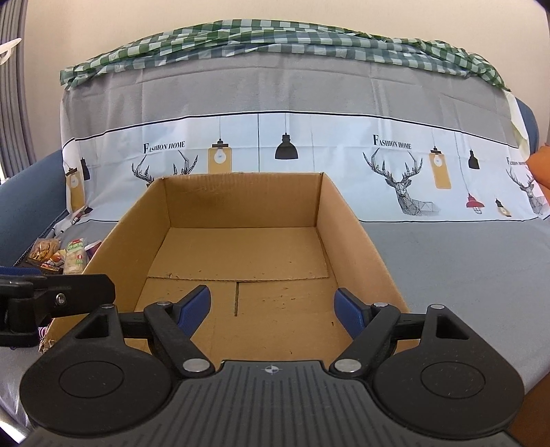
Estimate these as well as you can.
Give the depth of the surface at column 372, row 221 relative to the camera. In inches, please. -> About 21.7 in.
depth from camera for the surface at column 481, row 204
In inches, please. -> It's 22.6 in away.
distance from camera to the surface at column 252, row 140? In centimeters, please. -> 61.4 cm or so.
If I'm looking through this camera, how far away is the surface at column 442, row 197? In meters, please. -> Roughly 0.592 m.
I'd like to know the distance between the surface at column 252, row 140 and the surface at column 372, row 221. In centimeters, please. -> About 34.7 cm apart.
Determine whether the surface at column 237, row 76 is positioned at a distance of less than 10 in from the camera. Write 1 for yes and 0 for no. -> 0
